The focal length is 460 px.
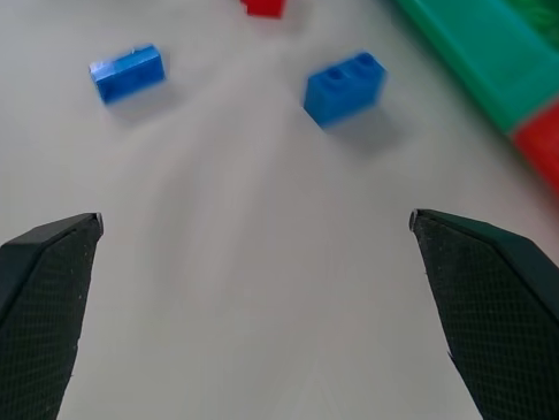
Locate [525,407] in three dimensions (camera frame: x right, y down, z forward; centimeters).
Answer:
(3.5, 2.8, 7.0)

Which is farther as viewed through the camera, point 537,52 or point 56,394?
point 537,52

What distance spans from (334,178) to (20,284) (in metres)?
0.149

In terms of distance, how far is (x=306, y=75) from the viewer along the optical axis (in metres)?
0.225

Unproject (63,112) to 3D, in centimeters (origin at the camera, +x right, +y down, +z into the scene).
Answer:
(-9.9, -4.5, 19.9)

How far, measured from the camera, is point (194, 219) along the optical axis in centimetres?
18.2

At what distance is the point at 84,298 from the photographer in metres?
0.089

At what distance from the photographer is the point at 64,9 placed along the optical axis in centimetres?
23.2

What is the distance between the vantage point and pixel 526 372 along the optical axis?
7.0 cm

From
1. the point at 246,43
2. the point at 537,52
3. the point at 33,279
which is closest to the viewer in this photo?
the point at 33,279

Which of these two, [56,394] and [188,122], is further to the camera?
[188,122]

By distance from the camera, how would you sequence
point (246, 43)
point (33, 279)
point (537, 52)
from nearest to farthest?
1. point (33, 279)
2. point (537, 52)
3. point (246, 43)

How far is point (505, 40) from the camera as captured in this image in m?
0.180

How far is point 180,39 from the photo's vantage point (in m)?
0.228

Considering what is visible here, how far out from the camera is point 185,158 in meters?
0.196

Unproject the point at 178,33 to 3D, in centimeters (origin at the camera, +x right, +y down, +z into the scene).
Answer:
(-5.3, -9.2, 23.0)

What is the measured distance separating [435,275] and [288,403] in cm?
7.8

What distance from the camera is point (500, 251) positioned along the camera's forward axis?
0.077 metres

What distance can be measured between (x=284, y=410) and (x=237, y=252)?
0.189ft

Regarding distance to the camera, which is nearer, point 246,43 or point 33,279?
point 33,279

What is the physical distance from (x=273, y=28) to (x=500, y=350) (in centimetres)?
20.7

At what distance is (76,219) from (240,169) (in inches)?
4.37
